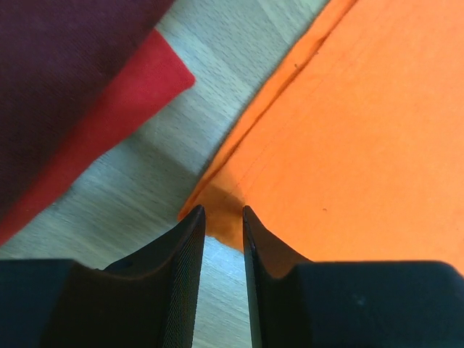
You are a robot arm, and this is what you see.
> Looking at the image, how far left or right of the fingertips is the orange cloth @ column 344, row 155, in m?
Right: 0.071 m
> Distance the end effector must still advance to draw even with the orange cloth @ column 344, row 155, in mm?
34 mm
